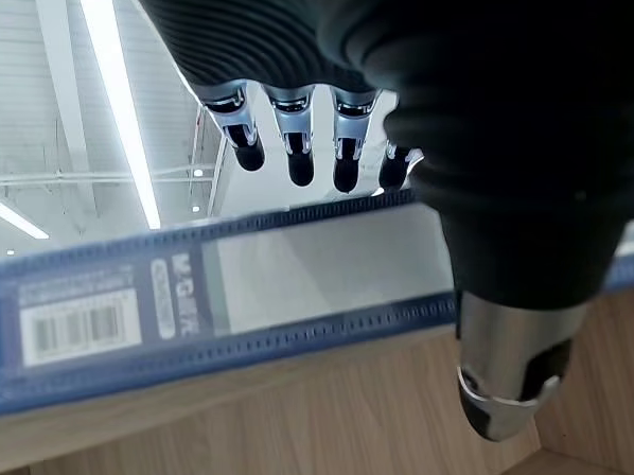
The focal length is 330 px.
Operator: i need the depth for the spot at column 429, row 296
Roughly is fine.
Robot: about 95 mm
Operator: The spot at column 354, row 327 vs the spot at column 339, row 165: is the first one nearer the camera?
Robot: yep
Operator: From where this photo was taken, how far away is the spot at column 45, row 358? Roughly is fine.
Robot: about 86 mm
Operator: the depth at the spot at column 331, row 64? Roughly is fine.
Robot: about 83 mm
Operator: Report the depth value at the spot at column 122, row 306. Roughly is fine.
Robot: about 89 mm
